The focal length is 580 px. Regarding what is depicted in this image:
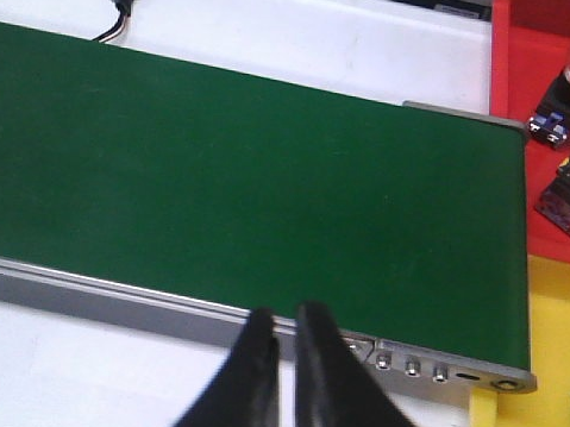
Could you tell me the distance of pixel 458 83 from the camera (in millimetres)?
462

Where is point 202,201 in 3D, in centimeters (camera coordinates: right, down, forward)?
(-4.4, -0.6, 31.5)

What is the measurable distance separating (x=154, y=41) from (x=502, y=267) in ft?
1.013

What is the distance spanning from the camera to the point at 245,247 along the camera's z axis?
305 millimetres

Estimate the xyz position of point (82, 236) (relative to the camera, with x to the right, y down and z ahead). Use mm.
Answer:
(-103, 11, 299)

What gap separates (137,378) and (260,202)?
122 millimetres

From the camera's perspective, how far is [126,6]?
18.22 inches

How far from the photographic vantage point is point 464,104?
0.452 m

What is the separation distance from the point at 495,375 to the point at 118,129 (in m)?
0.237

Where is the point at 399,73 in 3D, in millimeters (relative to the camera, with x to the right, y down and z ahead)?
(91, -111, 462)

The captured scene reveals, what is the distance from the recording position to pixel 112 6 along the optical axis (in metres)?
0.471

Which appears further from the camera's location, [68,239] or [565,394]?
[565,394]

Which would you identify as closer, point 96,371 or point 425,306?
point 425,306

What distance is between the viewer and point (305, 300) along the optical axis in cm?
29.4

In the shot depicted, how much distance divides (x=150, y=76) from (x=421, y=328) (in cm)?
21.2

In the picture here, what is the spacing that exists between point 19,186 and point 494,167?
264 millimetres

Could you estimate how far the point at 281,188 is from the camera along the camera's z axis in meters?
0.323

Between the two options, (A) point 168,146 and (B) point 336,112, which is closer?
(A) point 168,146

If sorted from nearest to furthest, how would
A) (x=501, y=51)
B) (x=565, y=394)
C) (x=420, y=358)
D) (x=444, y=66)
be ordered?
(x=420, y=358)
(x=565, y=394)
(x=501, y=51)
(x=444, y=66)

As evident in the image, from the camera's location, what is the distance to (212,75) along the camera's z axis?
35.6 cm

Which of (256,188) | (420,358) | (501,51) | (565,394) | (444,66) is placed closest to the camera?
(420,358)

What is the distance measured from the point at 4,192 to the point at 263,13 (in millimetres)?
266

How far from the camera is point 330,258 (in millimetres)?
306
